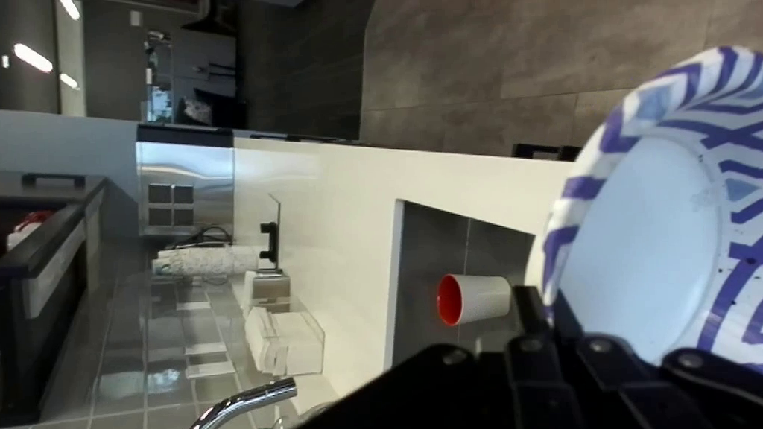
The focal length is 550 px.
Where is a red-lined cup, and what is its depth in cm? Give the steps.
Location: (478, 299)
Opposite edges: (474, 275), (474, 322)
Size in the image = 322 - 275 = 47 px
Physical size ≈ 8.1 cm
Distance from the camera = focal length * physical size / size in the image = 550 * 8.1 / 47 = 94.8 cm
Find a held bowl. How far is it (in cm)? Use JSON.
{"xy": [647, 243], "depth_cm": 20.1}
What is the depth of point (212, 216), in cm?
264.2
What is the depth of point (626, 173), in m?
0.184
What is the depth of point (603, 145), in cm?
14.1
